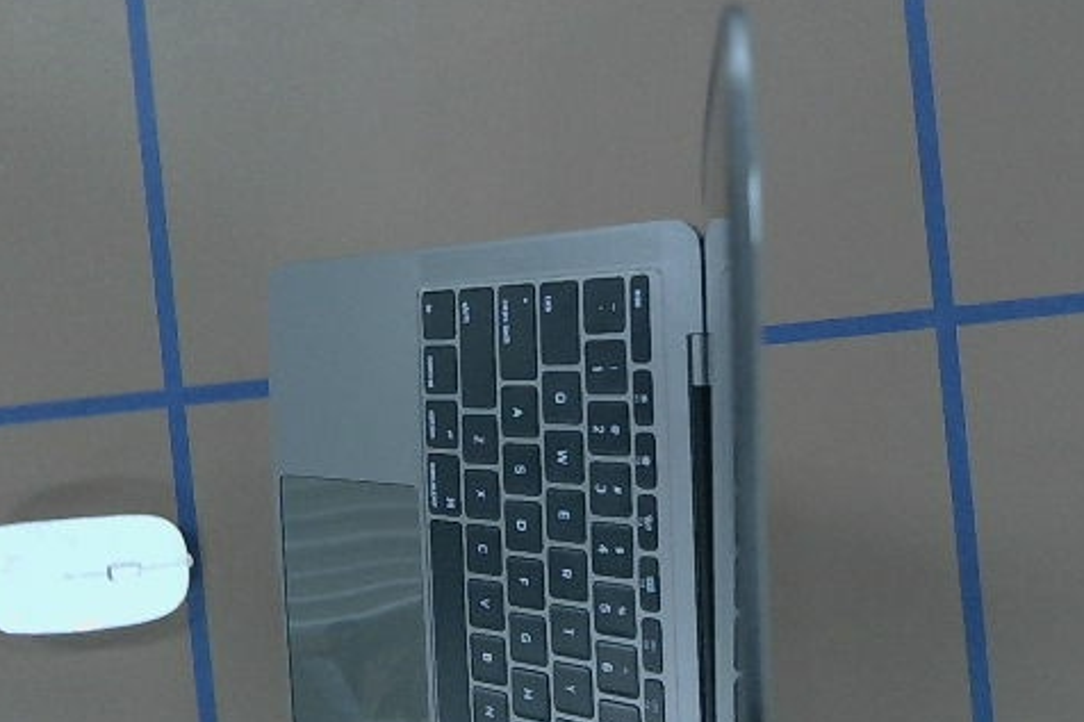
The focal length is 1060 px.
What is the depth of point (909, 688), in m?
0.52
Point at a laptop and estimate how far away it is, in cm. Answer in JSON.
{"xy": [520, 438], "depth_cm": 30.0}
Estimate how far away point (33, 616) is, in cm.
54.1
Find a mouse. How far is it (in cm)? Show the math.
Position in the image: (80, 575)
Edge pixels: (80, 517), (89, 630)
Span in the image = sqrt((89 - 80)**2 + (630 - 517)**2) = 113 px
Real span ~ 5.9 cm
Depth = focal length * real span / span in the image = 1060 * 5.9 / 113 = 55.3 cm
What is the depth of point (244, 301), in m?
0.55
